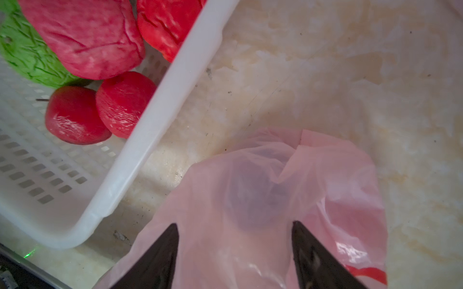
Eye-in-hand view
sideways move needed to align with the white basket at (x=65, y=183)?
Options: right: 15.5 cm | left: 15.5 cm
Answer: left: 15.5 cm
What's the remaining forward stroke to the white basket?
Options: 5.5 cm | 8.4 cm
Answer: 5.5 cm
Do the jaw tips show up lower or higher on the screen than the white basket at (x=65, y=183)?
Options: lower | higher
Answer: lower
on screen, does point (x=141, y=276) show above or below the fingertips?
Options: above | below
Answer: below
